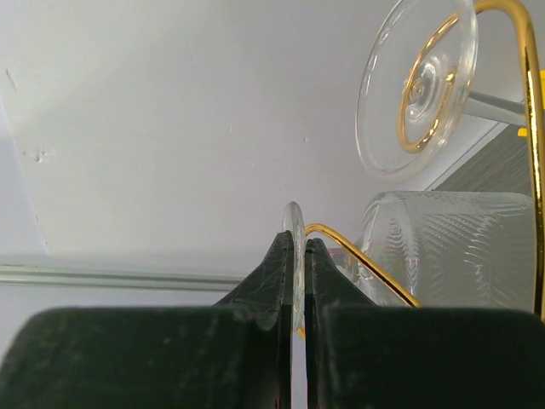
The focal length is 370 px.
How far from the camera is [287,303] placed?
82mm

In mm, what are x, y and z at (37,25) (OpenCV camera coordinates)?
(-217, -167, 364)

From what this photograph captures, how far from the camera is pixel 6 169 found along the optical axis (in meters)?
0.527

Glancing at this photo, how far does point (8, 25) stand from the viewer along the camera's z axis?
1.191 ft

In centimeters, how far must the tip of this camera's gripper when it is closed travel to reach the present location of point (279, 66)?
30.6

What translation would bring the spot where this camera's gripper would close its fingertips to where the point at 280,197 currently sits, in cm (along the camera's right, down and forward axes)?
(0.3, -2.9, 46.0)

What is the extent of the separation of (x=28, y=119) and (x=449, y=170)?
56.6 centimetres

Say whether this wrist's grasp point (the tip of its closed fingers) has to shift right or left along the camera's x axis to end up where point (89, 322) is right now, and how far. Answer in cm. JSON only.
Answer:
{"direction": "left", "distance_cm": 2.8}

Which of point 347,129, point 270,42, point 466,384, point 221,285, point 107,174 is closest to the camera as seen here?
point 466,384

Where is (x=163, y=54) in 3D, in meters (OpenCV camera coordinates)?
(-0.112, -0.154, 0.391)

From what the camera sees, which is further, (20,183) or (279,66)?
(20,183)

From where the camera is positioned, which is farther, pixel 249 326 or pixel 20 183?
pixel 20 183

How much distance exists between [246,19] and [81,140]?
269 mm

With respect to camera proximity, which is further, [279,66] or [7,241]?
[7,241]

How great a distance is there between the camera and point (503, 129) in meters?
0.456

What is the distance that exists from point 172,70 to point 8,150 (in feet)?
0.837

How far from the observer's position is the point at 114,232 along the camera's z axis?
670mm

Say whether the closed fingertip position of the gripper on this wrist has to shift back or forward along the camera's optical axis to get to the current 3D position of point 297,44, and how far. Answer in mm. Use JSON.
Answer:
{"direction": "forward", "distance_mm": 233}

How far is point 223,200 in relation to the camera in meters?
0.611

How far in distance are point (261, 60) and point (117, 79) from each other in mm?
157

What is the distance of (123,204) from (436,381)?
24.71 inches

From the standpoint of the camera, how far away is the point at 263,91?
431 millimetres

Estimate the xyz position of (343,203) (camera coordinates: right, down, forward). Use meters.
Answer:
(0.125, -0.002, 0.633)

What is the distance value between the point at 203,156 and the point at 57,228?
312mm

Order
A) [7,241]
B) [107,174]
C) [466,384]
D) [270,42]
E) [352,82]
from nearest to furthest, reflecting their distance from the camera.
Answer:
[466,384]
[270,42]
[352,82]
[107,174]
[7,241]

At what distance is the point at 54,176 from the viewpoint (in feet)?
1.778

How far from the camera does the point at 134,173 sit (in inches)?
21.44
